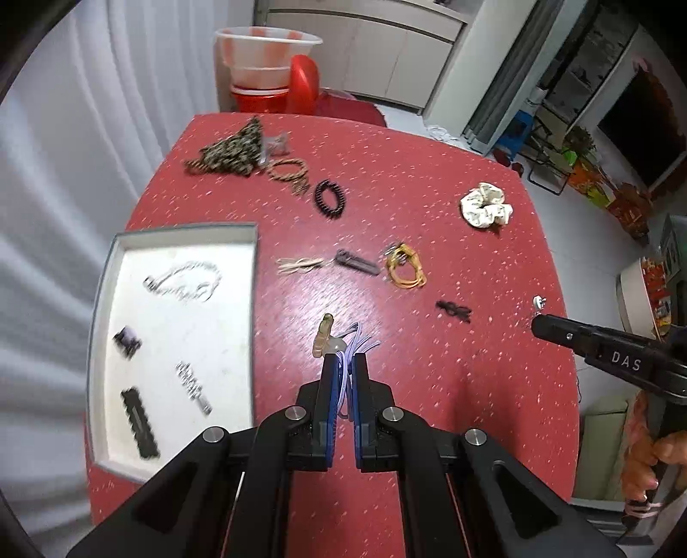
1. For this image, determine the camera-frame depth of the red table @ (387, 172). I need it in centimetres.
40.2 cm
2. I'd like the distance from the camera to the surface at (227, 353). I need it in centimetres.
25.4 cm
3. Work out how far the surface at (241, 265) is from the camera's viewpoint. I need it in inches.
11.5 in
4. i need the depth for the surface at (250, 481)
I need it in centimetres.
4.8 cm
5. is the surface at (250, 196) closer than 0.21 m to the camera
nope
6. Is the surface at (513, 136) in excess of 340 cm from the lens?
nope
